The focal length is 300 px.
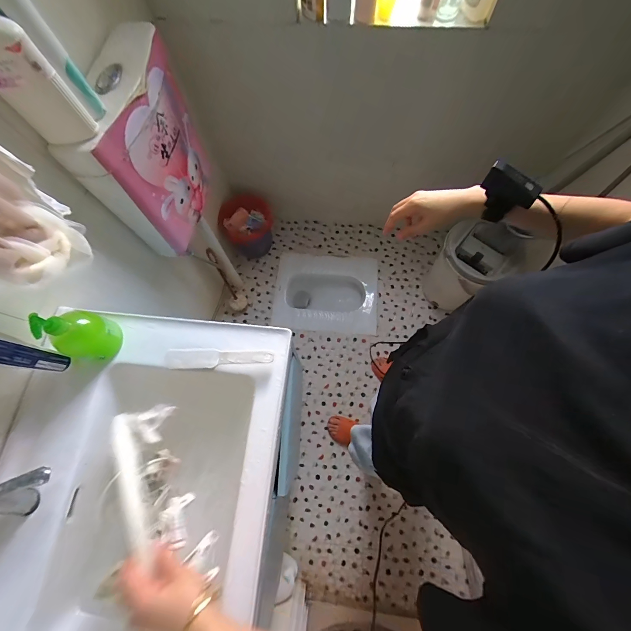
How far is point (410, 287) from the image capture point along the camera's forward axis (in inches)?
57.56

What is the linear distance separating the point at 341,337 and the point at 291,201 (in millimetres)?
757

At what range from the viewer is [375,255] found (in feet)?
5.017

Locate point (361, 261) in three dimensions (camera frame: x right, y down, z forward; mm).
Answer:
(236, -276, 1537)

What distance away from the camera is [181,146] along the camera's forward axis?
777mm

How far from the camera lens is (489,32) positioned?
0.794m

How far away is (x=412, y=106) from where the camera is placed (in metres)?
1.063

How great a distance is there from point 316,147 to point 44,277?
3.953ft

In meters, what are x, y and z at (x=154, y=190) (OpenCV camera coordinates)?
(-0.378, -0.293, 0.707)

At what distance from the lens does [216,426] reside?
0.671m

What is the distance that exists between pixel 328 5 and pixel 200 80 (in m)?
0.458

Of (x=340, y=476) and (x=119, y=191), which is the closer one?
(x=119, y=191)

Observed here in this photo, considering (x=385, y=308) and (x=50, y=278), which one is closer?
(x=50, y=278)

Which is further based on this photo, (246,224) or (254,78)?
(246,224)

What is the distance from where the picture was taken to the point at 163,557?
36.1 centimetres

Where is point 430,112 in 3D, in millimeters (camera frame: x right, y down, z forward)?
(421, -741, 1099)

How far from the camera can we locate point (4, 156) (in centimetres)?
44.1

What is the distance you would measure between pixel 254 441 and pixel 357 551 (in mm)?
953

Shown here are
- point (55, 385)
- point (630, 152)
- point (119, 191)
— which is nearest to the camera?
point (55, 385)

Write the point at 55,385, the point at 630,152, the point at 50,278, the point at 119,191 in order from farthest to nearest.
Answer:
the point at 630,152 > the point at 119,191 > the point at 55,385 > the point at 50,278

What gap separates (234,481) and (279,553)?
29.89 inches

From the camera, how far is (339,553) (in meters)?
1.161

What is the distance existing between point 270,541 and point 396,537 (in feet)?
1.609
